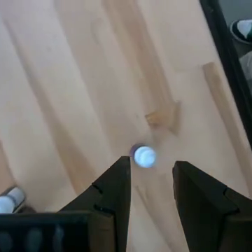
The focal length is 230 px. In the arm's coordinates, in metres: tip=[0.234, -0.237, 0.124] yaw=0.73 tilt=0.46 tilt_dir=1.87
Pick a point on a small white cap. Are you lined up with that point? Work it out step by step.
Small white cap: pixel (144, 156)
Going straight down, the gripper lands at: (121, 155)
Gap right in the image ≈ 0.014 m
Gap up in the image ≈ 0.001 m
Image right, in the arm's axes = (cos(yaw), sin(yaw)) = (cos(0.73), sin(0.73)) = (0.745, 0.667)
Image up, in the arm's axes = (-sin(yaw), cos(yaw)) = (-0.667, 0.745)
Move = gap right * image right + gap up * image up = 0.014 * (0.745, 0.667) + 0.001 * (-0.667, 0.745) = (0.010, 0.010) m
Target = tip + move = (0.234, -0.237) + (0.010, 0.010) = (0.244, -0.227) m
Distance to move = sqrt(0.010^2 + 0.010^2) = 0.014 m
Lined up (within 0.02 m)? 0.014 < 0.02, so yes
